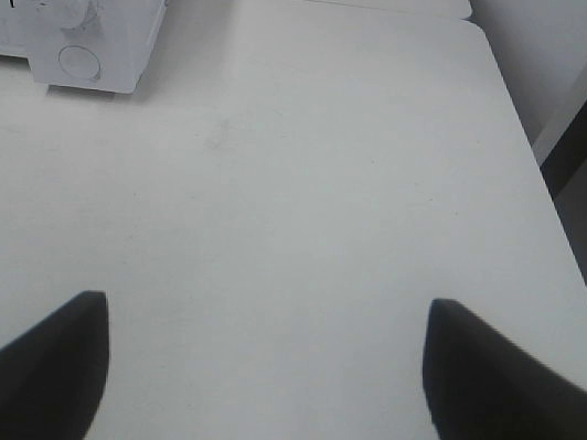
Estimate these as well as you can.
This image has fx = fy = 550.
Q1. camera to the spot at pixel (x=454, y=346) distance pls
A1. The spot at pixel (x=454, y=346) sits 11.0 centimeters from the camera.

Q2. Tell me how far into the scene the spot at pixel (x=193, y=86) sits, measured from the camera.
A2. The camera is separated from the spot at pixel (x=193, y=86) by 54.0 centimeters.

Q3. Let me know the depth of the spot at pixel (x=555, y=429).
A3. Judging by eye, the spot at pixel (x=555, y=429) is 7.9 centimeters from the camera.

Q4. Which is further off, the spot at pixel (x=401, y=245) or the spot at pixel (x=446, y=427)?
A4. When the spot at pixel (x=401, y=245) and the spot at pixel (x=446, y=427) are compared by camera distance, the farther is the spot at pixel (x=401, y=245).

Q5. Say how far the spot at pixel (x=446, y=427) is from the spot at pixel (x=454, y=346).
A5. The segment joining the spot at pixel (x=446, y=427) and the spot at pixel (x=454, y=346) has a length of 1.7 centimeters.

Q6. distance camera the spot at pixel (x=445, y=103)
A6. From where the picture was taken, the spot at pixel (x=445, y=103) is about 57.1 centimeters away.

